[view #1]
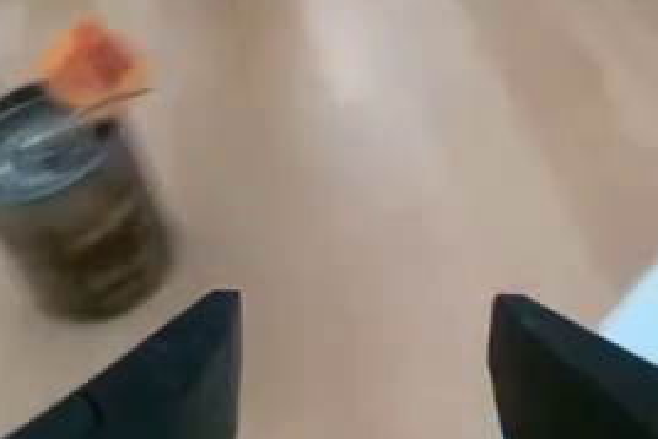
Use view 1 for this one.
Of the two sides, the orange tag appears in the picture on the left.
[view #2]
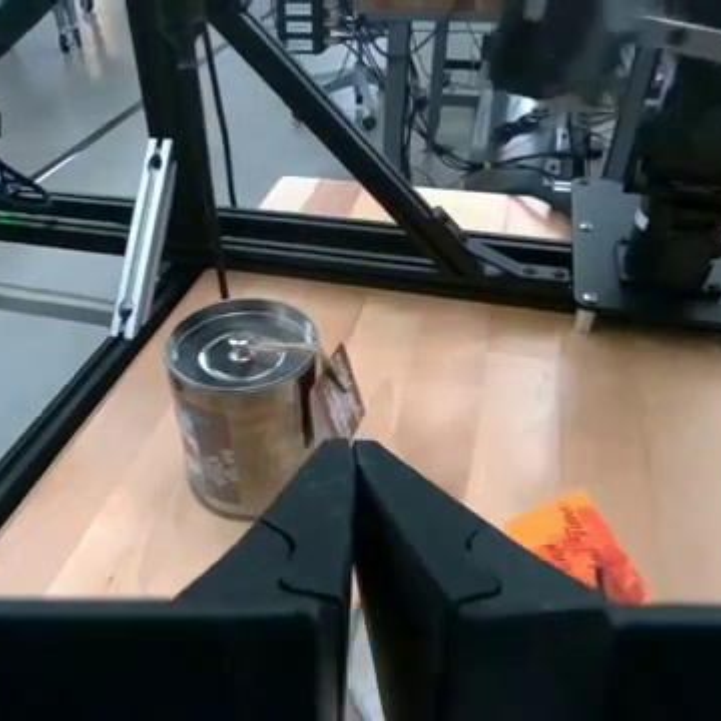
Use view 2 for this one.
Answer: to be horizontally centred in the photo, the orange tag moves left.
